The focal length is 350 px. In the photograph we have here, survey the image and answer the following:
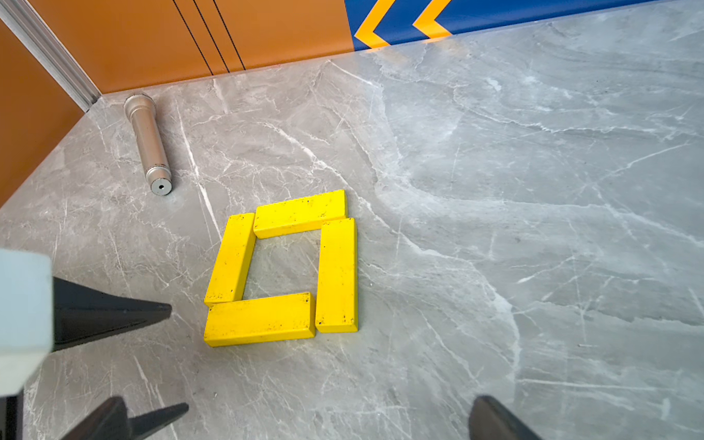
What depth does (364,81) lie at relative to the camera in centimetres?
44.9

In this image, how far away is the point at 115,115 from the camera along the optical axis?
58.1 cm

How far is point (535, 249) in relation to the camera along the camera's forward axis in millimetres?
273

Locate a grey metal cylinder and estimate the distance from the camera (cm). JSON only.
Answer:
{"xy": [147, 145], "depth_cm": 43.6}

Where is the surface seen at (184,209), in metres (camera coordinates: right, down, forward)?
(-0.198, -0.012, 0.385)

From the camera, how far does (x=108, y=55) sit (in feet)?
2.050

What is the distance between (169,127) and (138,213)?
16.6 cm

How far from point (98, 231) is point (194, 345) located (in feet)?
0.778

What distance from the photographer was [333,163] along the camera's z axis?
1.225 feet

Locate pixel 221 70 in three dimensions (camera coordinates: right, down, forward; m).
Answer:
(-0.242, -0.256, 0.608)

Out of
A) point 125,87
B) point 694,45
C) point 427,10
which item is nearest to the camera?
point 694,45

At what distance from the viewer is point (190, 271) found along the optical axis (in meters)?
0.330

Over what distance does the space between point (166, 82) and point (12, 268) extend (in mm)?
690

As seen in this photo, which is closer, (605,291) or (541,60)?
(605,291)

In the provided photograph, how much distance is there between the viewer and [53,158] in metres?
0.547

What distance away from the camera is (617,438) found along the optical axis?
20.4 centimetres

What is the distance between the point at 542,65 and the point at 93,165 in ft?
2.012

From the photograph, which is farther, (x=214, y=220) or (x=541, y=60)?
(x=541, y=60)
